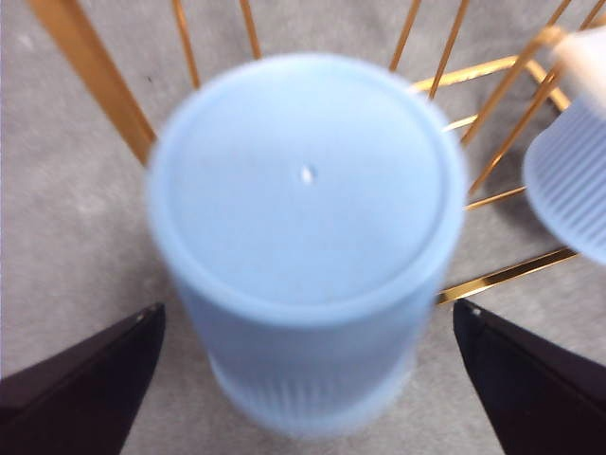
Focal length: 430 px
Q1. How close are the fingertips to the pale blue cup at (306,184), distance-wise? Use millimetres.
A1. ~61 millimetres

